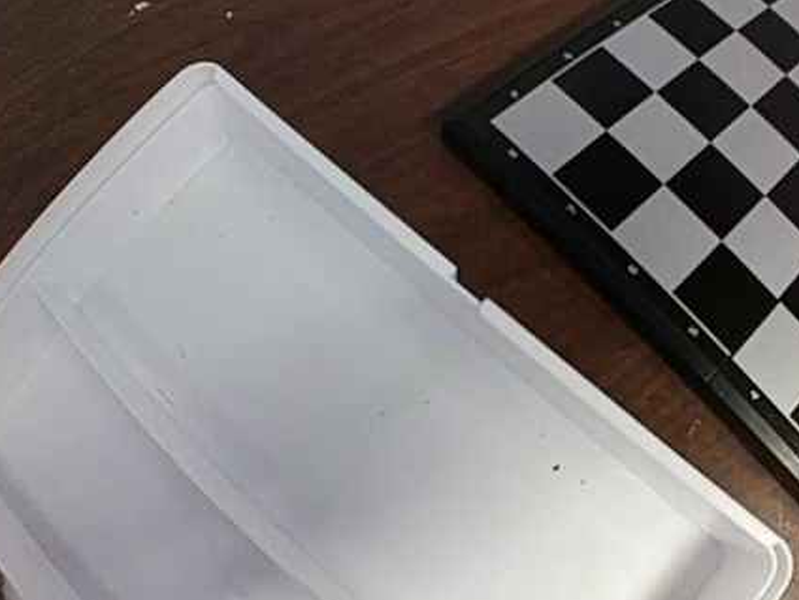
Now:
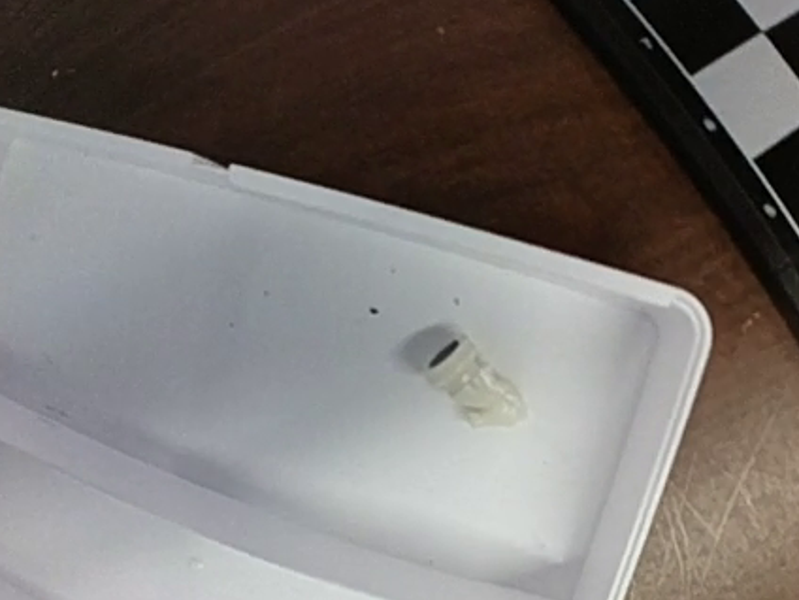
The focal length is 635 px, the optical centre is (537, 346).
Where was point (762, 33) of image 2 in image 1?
[663, 185]
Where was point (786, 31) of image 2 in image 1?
[683, 179]
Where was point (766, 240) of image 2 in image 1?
[695, 357]
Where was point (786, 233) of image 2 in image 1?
[710, 347]
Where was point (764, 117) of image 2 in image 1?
[676, 256]
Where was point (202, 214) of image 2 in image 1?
[203, 393]
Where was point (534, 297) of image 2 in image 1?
[508, 437]
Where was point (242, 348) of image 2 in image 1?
[253, 512]
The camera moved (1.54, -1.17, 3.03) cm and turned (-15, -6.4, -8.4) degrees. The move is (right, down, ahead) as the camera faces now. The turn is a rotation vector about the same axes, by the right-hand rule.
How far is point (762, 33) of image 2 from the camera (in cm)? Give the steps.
Match in image 1: (663, 185)
Lens distortion: too large to triangulate
Depth: about 17.9 cm
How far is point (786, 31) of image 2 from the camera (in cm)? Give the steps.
Match in image 1: (683, 179)
Lens distortion: too large to triangulate
Depth: about 17.9 cm
